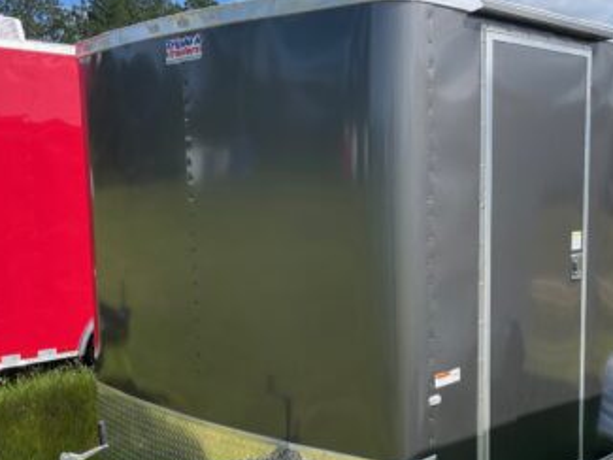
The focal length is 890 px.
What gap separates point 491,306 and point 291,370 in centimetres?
82

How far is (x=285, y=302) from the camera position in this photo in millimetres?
3419

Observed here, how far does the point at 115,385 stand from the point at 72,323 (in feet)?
10.5

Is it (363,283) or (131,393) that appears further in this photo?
(131,393)

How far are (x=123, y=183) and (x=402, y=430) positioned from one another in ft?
6.06

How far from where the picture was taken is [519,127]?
354cm

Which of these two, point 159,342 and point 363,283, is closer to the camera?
point 363,283

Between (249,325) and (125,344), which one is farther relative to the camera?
(125,344)

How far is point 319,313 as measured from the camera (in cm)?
330

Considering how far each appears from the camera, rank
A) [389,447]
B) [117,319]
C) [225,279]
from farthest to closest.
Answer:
[117,319]
[225,279]
[389,447]

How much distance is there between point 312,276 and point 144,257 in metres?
1.08

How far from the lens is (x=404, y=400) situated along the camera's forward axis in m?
3.10

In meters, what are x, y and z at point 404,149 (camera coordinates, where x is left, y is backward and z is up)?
(-0.34, -3.07, 0.27)

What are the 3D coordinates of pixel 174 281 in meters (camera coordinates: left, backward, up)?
(0.57, -3.92, -0.23)

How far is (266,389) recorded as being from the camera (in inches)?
138

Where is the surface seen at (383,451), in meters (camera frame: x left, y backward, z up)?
(-0.28, -3.12, -0.79)

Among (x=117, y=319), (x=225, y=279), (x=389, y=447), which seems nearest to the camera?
(x=389, y=447)

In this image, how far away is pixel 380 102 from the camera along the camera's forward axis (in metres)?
3.09

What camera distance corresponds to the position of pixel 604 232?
4.14 metres

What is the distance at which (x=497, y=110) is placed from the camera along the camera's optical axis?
11.2ft

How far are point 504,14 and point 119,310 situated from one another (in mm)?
2236

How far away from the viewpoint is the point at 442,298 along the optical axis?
3.21 meters

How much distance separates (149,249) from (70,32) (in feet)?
209
